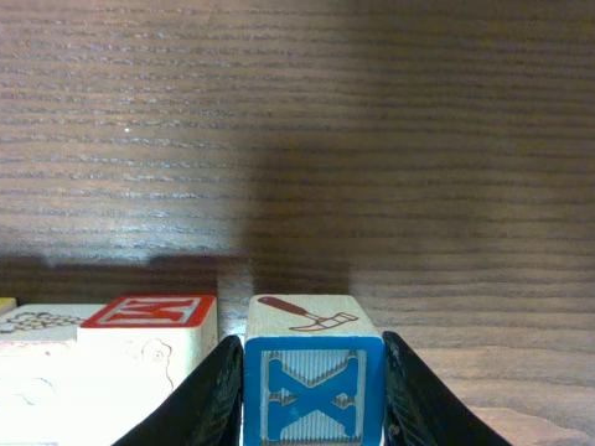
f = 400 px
<question>Where along the depth axis is the spot at (233, 421), counting from the camera (cm)?</question>
<answer>Around 8.3 cm.</answer>
<question>8 cm: is the spot at (378, 123) farther than that from the camera? Yes or no?</question>
<answer>Yes.</answer>
<question>Depth estimate for the spot at (518, 359), please. (in cm)</question>
<answer>Around 13.5 cm.</answer>
<question>If I'm looking through this camera, how far away is the spot at (570, 30) (cm)?</question>
<answer>Around 12.6 cm.</answer>
<question>So how far away from us is the spot at (567, 157) in this picture (cm)?</question>
<answer>Around 12.9 cm.</answer>
<question>what's the real distance the spot at (378, 123) to the spot at (233, 421)
(in cm)</question>
<answer>Around 9.2 cm.</answer>
